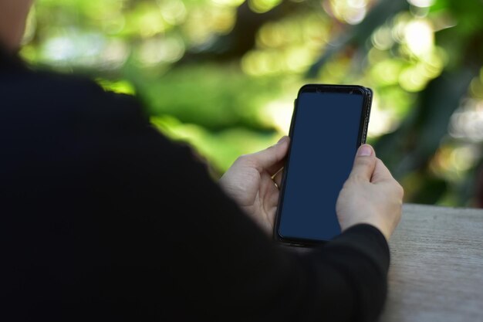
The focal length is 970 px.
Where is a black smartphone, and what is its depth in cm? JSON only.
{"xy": [320, 160], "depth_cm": 89.5}
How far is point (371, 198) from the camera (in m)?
0.761
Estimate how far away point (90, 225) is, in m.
0.599
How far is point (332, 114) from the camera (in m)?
0.908
